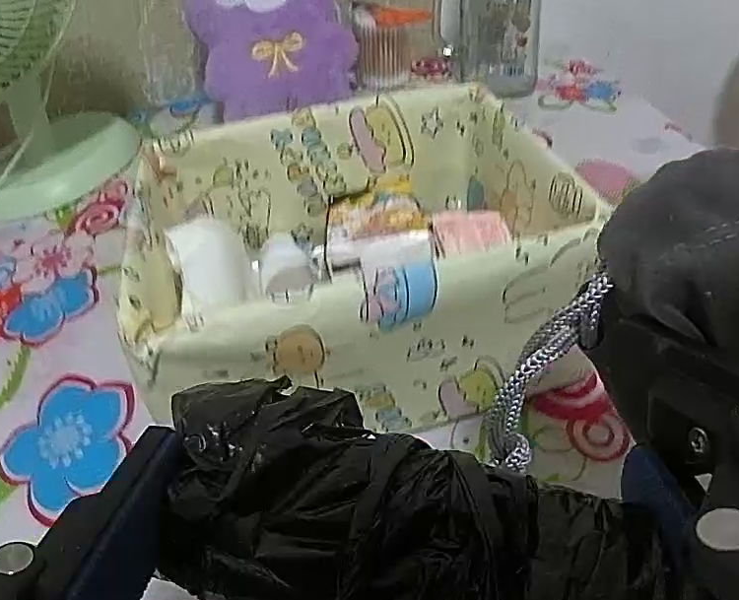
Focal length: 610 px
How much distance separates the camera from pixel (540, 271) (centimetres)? about 22.1 cm
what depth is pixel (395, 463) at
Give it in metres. about 0.103 m
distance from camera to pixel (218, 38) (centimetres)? about 48.3 cm
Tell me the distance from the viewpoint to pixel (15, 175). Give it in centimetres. about 47.2 cm
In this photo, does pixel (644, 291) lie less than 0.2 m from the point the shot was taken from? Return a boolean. true
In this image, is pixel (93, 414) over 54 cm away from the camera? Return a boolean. false
